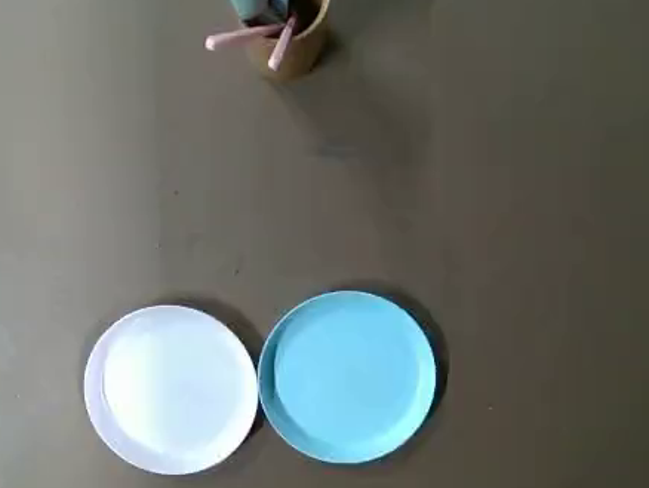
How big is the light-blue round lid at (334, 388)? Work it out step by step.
Actual span ≈ 18.6 cm
Edges: (284, 439), (409, 314)
Span in the image = √((409 - 284)² + (439 - 314)²) = 177 px
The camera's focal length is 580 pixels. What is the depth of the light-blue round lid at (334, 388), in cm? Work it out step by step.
Depth = focal length · actual span / span in the image = 580 · 18.6 / 177 = 60.9 cm
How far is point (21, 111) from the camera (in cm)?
58.1
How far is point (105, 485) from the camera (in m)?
0.641
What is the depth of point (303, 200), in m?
0.584
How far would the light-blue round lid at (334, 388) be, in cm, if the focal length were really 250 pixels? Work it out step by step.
Depth = focal length · actual span / span in the image = 250 · 18.6 / 177 = 26.3 cm
